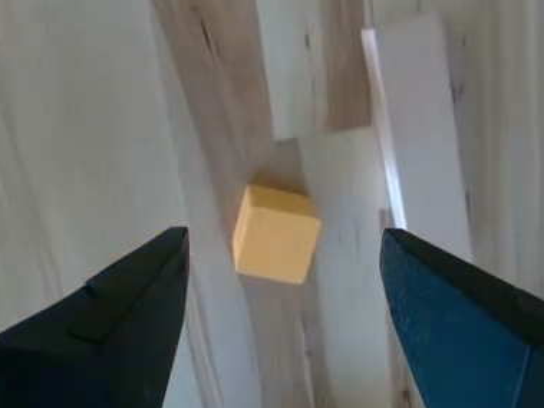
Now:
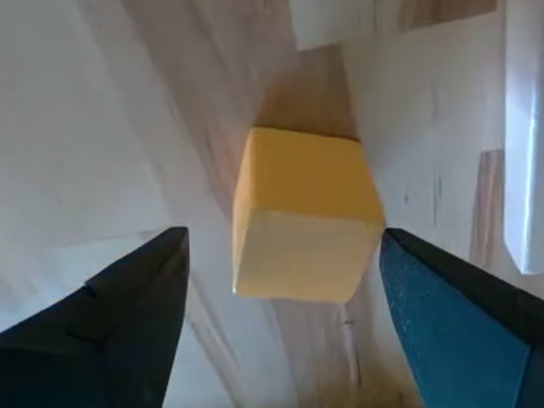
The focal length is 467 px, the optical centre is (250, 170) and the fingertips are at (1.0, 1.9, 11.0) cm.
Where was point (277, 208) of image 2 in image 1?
[265, 205]
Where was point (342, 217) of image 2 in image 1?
[301, 215]
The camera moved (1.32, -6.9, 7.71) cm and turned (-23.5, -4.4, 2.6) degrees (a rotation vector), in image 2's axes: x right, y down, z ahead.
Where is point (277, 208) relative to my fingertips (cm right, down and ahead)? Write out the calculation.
In image 1: (265, 205)
Lens distortion: small
Corrected for the turn = (265, 205) rotated by (23.5, 4.4, -2.6) degrees = (301, 5)
Disparity in y = 5 - 208 = -203 px
Pixels from centre = 5 - 170 = -165 px
Depth = (focal length * move down - pixels from centre * move ahead) / disparity = (467 * (-6.9) - (-165) * 7.71) / (-203) = (-3222.3 - (-1272.15)) / (-203) = -1950.15 / (-203) = 9.6 cm
Right of the camera = (x - centre x) * depth / focal length = (277 - 250) * 9.6 / 467 = 0.6 cm
Down from the camera = (y - centre y) * depth / focal length = (208 - 170) * 9.6 / 467 = 0.8 cm
Offset = (right, down, depth) - fingertips = (0.6, 0.8, 9.6) - (1.0, 1.9, 11.0) = (-0.4, -1.1, -1.4) cm
If I closed now, would that point be between the fingertips? maybe
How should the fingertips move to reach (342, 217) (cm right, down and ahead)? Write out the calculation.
In image 1: (301, 215)
Lens distortion: small
Corrected for the turn = (301, 215) rotated by (23.5, 4.4, -2.6) degrees = (339, 14)
Disparity in y = 14 - 217 = -203 px
Pixels from centre = 14 - 170 = -156 px
Depth = (focal length * move down - pixels from centre * move ahead) / disparity = (467 * (-6.9) - (-156) * 7.71) / (-203) = (-3222.3 - (-1202.76)) / (-203) = -2019.54 / (-203) = 9.9 cm
Right of the camera = (x - centre x) * depth / focal length = (342 - 250) * 9.9 / 467 = 2.0 cm
Down from the camera = (y - centre y) * depth / focal length = (217 - 170) * 9.9 / 467 = 1.0 cm
Offset = (right, down, depth) - fingertips = (2.0, 1.0, 9.9) - (1.0, 1.9, 11.0) = (1.0, -0.9, -1.1) cm
If I closed now, would that point be between the fingertips? maybe
